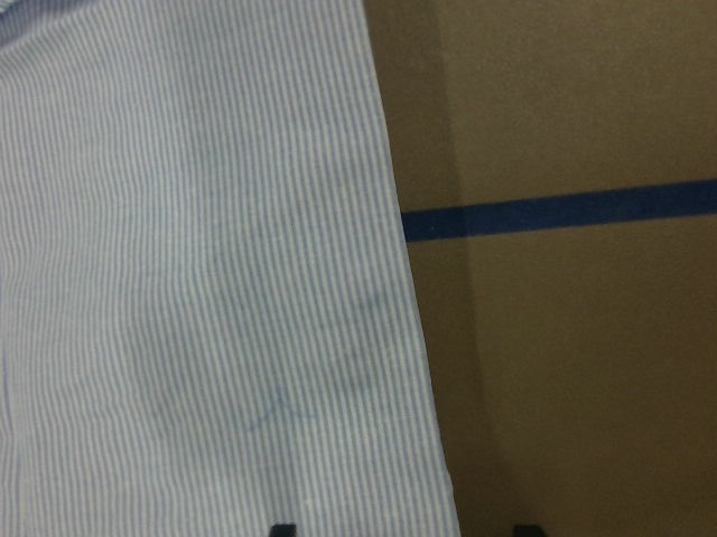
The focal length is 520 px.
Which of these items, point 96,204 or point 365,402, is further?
point 96,204

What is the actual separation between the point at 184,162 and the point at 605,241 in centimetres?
14.0

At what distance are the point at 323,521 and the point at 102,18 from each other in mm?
192

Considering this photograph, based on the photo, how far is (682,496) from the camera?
152mm

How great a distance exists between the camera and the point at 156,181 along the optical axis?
183mm

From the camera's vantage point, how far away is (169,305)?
0.181 meters

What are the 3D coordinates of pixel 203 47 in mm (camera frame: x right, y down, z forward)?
(-53, -75, 176)

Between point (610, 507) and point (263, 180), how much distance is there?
0.149 m

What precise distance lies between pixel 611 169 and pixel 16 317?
0.215m

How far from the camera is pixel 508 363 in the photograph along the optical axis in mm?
162

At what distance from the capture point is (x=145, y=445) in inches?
7.29

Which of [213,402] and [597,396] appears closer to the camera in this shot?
[597,396]

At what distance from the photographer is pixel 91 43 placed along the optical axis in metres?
0.188

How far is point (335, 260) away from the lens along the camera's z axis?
168 mm

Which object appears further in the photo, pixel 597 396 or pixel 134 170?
pixel 134 170

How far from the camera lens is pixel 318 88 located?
0.553ft

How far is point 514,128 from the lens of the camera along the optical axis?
15.9 centimetres

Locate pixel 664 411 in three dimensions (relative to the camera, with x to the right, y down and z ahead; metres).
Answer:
(0.090, 0.043, 0.152)

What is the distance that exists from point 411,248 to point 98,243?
11.5cm

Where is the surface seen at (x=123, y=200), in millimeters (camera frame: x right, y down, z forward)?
(-85, -24, 187)

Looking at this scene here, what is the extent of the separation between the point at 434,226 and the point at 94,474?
0.153m
